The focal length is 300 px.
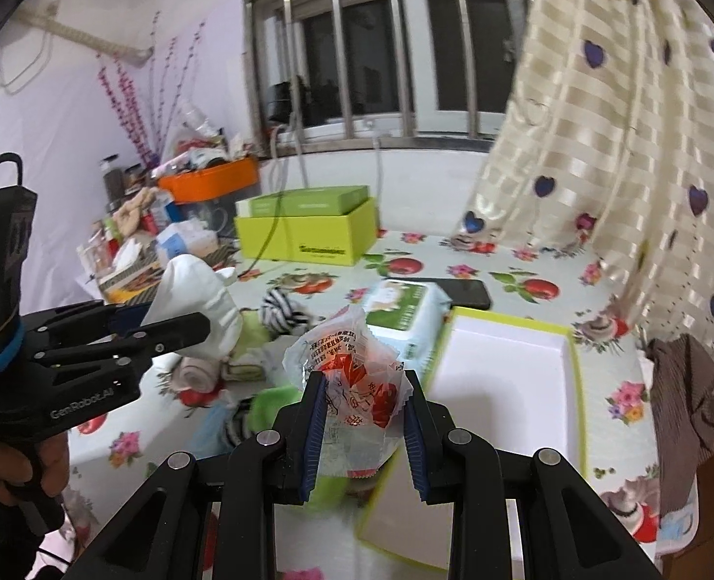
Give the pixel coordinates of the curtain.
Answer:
(629,166)

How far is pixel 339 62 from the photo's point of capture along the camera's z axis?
0.539 meters

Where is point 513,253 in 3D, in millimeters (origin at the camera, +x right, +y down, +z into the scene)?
(322, -79, 558)

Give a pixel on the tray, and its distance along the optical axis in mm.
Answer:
[507, 371], 294 mm

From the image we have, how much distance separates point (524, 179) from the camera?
1.504 ft

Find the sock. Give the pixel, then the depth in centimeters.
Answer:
(195,293), 16.8 centimeters

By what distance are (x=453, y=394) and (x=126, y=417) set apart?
0.388 metres

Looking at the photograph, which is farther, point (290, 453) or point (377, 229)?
point (377, 229)

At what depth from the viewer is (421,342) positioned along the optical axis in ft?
0.892

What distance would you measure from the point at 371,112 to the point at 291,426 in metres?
0.788

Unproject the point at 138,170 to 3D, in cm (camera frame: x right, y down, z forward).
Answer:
(-87.5, -49.0, 90.3)

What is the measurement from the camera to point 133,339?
0.118 m

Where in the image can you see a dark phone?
(463, 293)

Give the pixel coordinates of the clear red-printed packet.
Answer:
[356, 385]

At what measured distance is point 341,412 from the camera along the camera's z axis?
4.62 inches

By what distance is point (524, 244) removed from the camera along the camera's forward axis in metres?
0.545

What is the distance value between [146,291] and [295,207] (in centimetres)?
34.5

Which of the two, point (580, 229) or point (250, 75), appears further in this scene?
point (250, 75)

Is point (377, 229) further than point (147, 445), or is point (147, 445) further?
point (377, 229)

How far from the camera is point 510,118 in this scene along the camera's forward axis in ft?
1.433

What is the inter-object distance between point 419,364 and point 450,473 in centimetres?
19.9

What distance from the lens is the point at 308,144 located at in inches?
27.06
